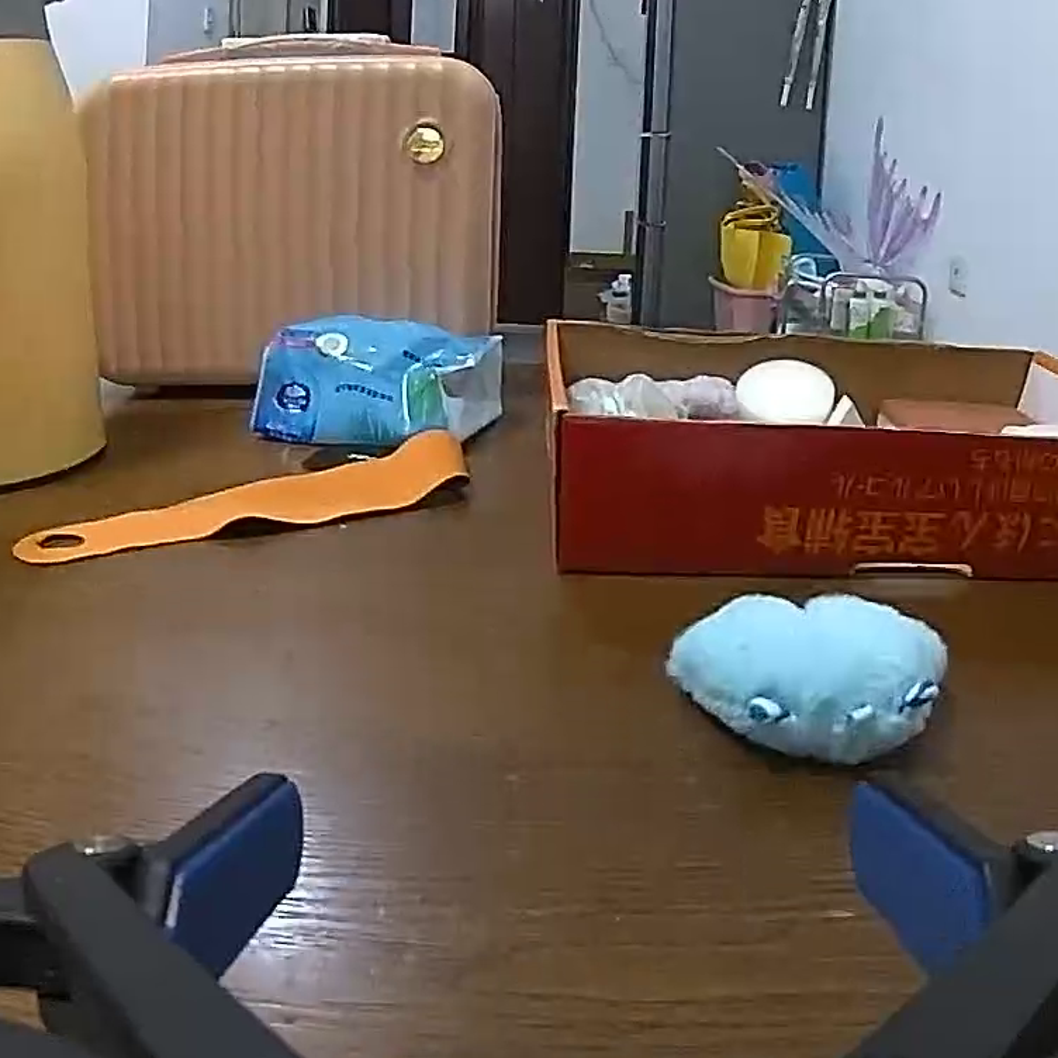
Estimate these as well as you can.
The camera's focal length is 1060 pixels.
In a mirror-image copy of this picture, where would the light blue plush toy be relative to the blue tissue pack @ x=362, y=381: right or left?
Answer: left
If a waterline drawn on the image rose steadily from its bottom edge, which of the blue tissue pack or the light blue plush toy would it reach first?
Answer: the light blue plush toy
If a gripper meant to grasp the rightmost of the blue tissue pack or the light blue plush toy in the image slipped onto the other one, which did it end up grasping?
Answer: the blue tissue pack
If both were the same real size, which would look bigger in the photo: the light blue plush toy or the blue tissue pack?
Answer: the light blue plush toy
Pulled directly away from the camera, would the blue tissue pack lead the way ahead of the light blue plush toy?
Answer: yes
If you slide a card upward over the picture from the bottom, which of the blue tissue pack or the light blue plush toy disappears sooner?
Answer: the light blue plush toy
